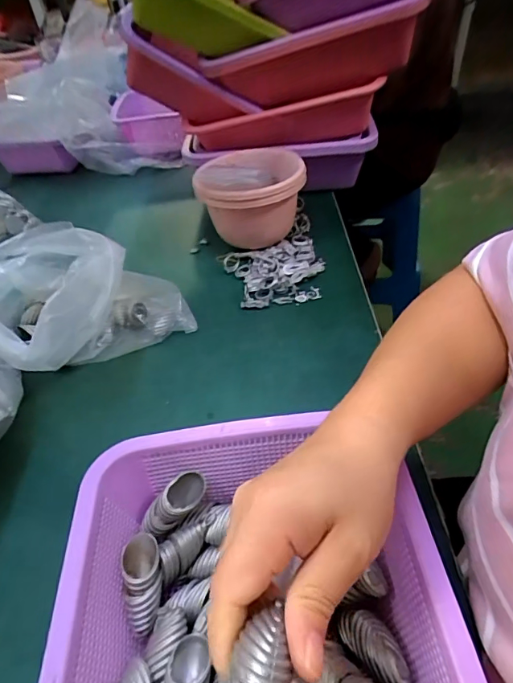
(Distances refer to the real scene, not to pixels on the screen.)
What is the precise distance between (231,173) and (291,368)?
10.09 inches

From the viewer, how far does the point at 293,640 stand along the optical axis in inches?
7.18

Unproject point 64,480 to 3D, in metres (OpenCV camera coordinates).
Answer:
(-0.178, 0.130, 0.425)

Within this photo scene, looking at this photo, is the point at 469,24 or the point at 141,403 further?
the point at 469,24

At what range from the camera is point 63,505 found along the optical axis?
1.328 ft

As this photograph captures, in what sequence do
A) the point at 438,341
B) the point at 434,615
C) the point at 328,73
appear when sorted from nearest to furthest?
the point at 434,615 < the point at 438,341 < the point at 328,73

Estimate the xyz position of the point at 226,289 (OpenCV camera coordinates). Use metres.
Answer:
(-0.039, -0.067, 0.590)

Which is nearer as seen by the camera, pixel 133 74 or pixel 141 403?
pixel 141 403

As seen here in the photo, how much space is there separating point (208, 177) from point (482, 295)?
0.378 m

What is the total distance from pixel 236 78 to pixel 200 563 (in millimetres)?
543

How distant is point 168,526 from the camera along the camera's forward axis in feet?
1.117

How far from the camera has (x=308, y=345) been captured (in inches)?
19.83

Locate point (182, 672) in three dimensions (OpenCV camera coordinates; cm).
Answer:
(-4.4, 19.9, 27.5)

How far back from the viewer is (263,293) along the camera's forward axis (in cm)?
56.7

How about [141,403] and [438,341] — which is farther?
[141,403]

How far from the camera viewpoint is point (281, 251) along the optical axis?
60.9cm

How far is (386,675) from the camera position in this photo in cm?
26.6

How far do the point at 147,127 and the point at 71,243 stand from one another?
1.410ft

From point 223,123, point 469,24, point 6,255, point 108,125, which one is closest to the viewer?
point 6,255

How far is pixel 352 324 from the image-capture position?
1.706 ft

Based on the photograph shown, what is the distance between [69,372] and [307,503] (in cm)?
39.4

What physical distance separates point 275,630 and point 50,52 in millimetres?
1525

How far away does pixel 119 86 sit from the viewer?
936 mm
